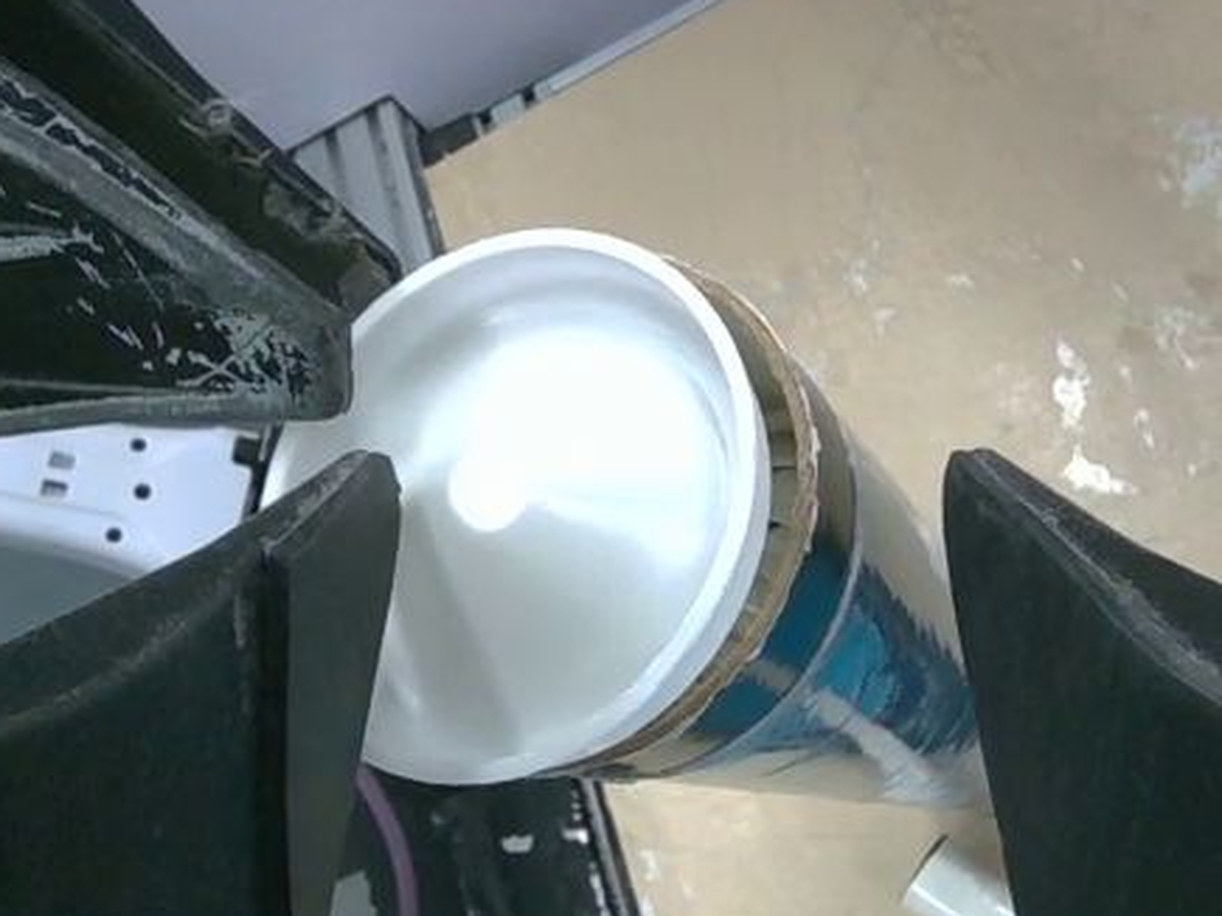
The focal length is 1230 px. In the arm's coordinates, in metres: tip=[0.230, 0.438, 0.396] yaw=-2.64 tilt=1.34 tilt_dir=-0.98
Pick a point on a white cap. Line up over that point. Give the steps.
White cap: pixel (557, 408)
Where the gripper would land: (669, 470)
Error right in the picture ~ -0.013 m
Error up in the picture ~ 0.007 m
Picture right, in the arm's axes = (cos(yaw), sin(yaw)) = (cos(-2.64), sin(-2.64)) = (-0.877, -0.481)
Picture up, in the arm's axes = (-sin(yaw), cos(yaw)) = (0.481, -0.877)
Move = error right * picture right + error up * picture up = -0.013 * (-0.877, -0.481) + 0.007 * (0.481, -0.877) = (0.015, 0.000) m
Target = tip + move = (0.230, 0.438) + (0.015, 0.000) = (0.245, 0.438) m
Length of the move = sqrt(0.015**2 + 0.000**2) = 0.015 m
Lined up before moving (within 0.02 m)? 0.015 < 0.02, so yes
